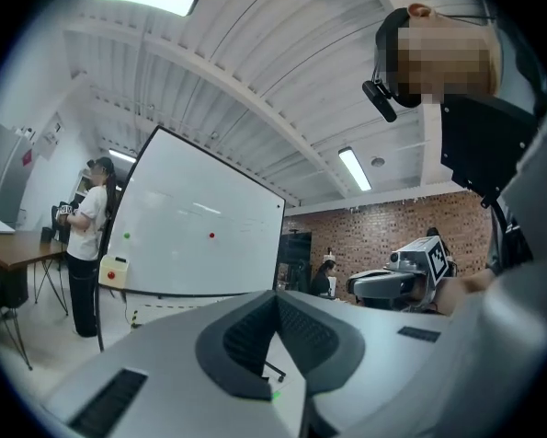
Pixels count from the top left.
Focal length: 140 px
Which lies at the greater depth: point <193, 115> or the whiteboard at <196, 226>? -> point <193, 115>
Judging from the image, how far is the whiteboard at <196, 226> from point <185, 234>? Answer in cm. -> 9 centimetres
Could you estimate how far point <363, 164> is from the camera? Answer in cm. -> 269 centimetres
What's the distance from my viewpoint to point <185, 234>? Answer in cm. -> 82 centimetres
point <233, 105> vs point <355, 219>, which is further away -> point <355, 219>
